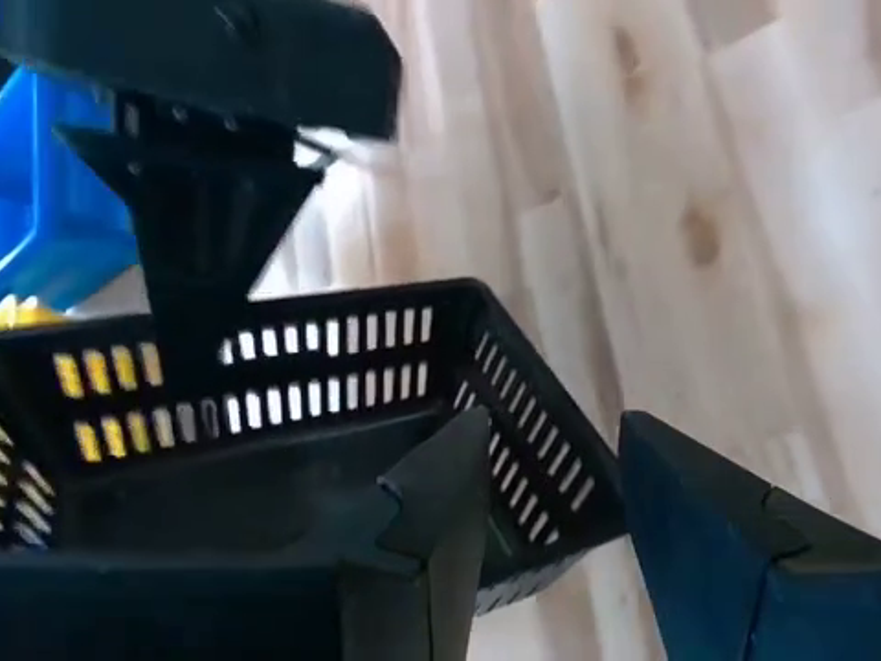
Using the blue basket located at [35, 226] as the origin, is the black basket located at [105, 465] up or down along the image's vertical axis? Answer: down
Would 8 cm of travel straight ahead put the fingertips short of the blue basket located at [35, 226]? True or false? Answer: true
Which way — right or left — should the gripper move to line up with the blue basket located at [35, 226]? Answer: left
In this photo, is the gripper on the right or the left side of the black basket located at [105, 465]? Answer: right
